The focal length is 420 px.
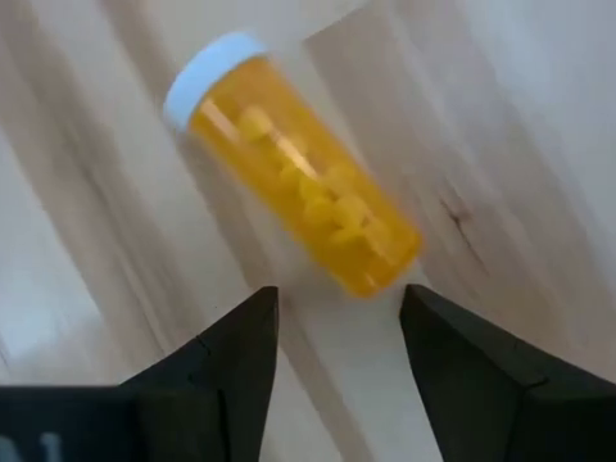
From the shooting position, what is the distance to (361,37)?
4.03 inches

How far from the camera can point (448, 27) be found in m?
0.100

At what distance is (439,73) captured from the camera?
0.333 ft

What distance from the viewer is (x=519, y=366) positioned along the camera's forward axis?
0.064m

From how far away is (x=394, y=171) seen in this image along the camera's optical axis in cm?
10.5

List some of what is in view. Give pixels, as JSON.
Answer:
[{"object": "large orange bottle", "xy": [293, 182]}]

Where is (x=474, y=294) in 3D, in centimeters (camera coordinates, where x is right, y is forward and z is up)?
(4.3, 10.7, -1.6)

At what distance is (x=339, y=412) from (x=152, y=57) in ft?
0.353

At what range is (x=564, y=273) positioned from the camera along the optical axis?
0.342 feet

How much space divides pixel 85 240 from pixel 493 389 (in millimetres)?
106

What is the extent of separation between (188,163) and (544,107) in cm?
9.1

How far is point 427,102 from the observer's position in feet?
0.336

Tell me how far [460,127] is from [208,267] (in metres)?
0.074

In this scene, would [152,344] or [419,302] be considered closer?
[419,302]

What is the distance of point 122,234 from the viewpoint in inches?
4.45

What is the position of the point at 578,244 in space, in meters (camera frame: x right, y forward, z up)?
(0.068, 0.103, -0.003)
